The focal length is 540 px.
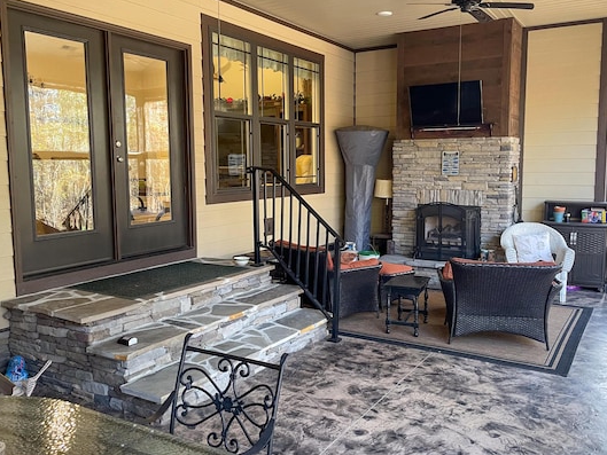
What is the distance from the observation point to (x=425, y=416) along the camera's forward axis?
11.2ft

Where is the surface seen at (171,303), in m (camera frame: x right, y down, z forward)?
(-1.01, 0.58, 4.17)

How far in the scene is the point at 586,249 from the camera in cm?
666

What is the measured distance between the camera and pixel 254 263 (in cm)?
534

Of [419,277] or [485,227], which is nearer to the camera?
[419,277]

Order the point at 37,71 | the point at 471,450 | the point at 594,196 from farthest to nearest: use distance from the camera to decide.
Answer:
the point at 594,196 → the point at 37,71 → the point at 471,450

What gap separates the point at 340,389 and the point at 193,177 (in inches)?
108

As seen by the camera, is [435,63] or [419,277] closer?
[419,277]

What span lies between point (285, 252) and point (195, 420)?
2.23 m

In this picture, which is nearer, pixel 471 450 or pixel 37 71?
pixel 471 450

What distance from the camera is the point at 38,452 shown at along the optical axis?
4.90ft

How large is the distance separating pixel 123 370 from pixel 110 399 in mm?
252

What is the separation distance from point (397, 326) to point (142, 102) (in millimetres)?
3228

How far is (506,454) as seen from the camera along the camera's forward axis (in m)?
2.96

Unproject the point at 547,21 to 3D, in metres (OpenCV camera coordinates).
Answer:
(3.09, -2.61, 6.81)

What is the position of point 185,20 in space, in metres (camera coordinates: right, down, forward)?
(-1.16, -2.04, 5.37)

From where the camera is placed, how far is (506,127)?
6835 millimetres

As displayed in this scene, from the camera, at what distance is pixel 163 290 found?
4223 mm

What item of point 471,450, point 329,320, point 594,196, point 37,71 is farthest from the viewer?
point 594,196

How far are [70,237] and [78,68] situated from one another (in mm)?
1398

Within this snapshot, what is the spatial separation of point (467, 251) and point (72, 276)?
4832mm

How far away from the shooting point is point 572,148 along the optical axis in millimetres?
6992

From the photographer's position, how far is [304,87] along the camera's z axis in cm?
740
